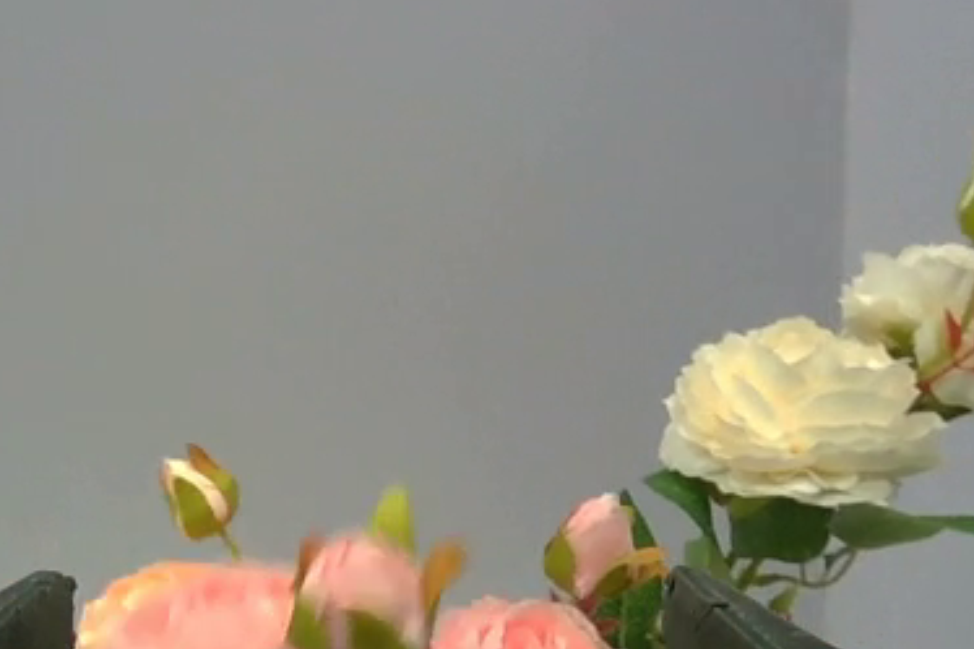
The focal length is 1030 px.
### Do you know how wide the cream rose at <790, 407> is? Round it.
0.07 metres

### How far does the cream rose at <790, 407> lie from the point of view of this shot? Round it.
0.27 metres

